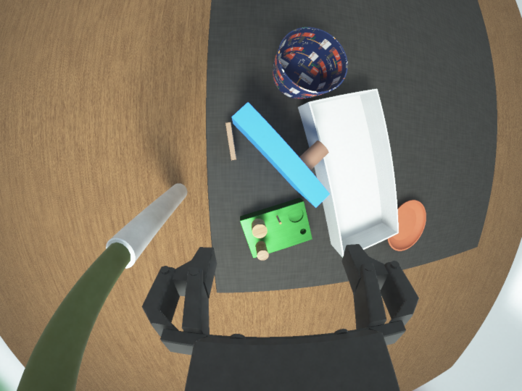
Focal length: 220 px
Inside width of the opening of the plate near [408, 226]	15.1 cm
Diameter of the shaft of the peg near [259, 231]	3.1 cm
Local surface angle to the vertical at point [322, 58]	6°
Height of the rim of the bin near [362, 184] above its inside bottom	7.2 cm
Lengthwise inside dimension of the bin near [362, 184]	34.5 cm
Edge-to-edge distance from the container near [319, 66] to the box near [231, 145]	12.2 cm
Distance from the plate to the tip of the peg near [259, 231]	3.4 cm
